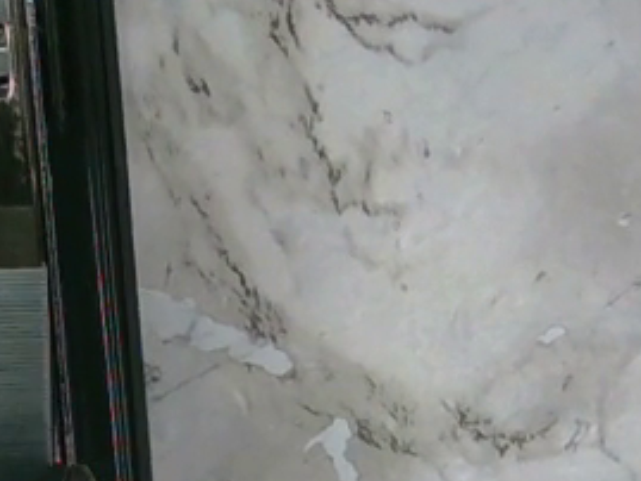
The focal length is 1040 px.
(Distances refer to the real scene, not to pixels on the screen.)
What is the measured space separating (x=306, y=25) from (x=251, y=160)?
2.5cm

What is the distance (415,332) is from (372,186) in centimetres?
2.9

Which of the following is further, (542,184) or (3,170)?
(542,184)

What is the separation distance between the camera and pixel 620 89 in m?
0.198

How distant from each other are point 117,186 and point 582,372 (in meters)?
0.094

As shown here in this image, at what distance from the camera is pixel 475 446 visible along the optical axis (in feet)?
0.688

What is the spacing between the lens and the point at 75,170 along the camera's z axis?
15.9cm

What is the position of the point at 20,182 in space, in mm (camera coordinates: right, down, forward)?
(-43, -9, 147)

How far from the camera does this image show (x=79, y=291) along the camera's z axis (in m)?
0.159

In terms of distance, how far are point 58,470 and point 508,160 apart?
0.336 feet

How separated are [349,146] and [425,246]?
0.92 inches

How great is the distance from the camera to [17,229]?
0.145 m

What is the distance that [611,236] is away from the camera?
20.4 centimetres

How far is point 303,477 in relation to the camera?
20.6cm

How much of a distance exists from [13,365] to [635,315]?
4.85 inches

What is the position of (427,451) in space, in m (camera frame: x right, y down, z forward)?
(0.020, 0.041, 0.208)

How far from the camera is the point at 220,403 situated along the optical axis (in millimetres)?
199

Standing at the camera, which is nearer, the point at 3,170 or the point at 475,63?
the point at 3,170

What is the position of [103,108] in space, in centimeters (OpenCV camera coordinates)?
(-3.6, -2.2, 17.1)

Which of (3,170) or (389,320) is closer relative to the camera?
(3,170)

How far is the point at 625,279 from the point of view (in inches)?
8.12
